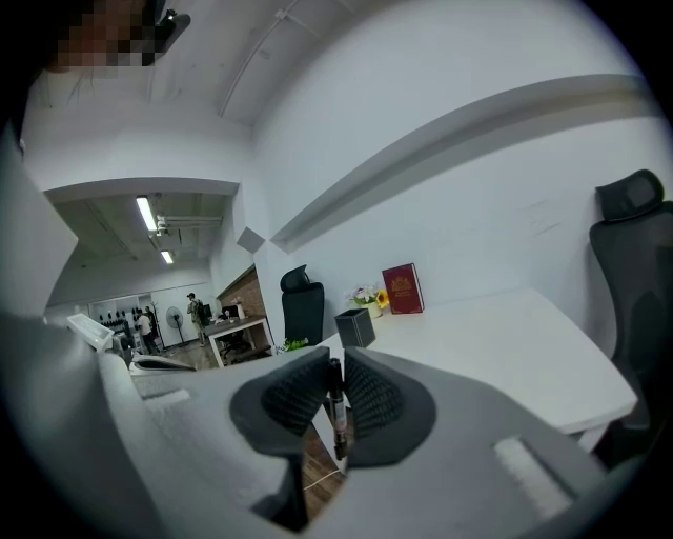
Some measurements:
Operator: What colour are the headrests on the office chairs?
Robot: Black
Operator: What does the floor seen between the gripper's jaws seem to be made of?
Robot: It looks like brown wood or wood-effect planks.
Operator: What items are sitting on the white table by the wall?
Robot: A book, flowers and a dark box-shaped holder
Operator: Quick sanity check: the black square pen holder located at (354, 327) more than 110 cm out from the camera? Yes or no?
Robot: no
